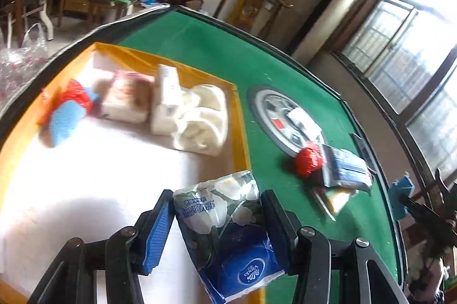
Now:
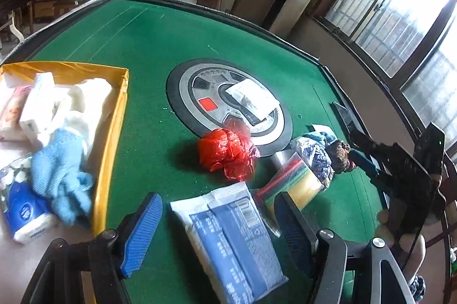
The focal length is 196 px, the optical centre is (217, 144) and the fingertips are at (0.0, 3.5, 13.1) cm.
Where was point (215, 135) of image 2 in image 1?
[306, 152]
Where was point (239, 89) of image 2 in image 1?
[295, 115]
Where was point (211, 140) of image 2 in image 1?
[306, 156]
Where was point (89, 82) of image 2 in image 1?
[212, 87]
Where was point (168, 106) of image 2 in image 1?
[254, 120]
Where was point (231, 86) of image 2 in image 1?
[289, 112]
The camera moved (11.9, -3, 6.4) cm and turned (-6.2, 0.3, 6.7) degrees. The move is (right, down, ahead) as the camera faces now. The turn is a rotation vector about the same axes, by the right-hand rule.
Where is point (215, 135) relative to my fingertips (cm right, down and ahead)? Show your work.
Same point in image 1: (306, 152)
Lens distortion: too large to triangulate
Depth: about 21.5 cm
Right of the camera = (x - centre x) * depth / focal length = (215 - 217) * 21.5 / 196 = -0.2 cm
Down from the camera = (y - centre y) * depth / focal length = (135 - 144) * 21.5 / 196 = -1.0 cm
Offset = (right, down, depth) - fingertips = (-0.2, -1.0, 21.5) - (0.0, 3.5, 13.1) = (-0.2, -4.5, 8.4) cm
Would closing now pinch that exact spot? no
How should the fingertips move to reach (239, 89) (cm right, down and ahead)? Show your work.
Same point in image 1: (295, 115)
Lens distortion: too large to triangulate
Depth: about 32.6 cm
Right of the camera: about 3.7 cm
Down from the camera: about -9.5 cm
Offset = (right, down, depth) - fingertips = (3.7, -9.5, 32.6) - (0.0, 3.5, 13.1) = (3.7, -13.0, 19.5) cm
Would closing now pinch that exact spot? no
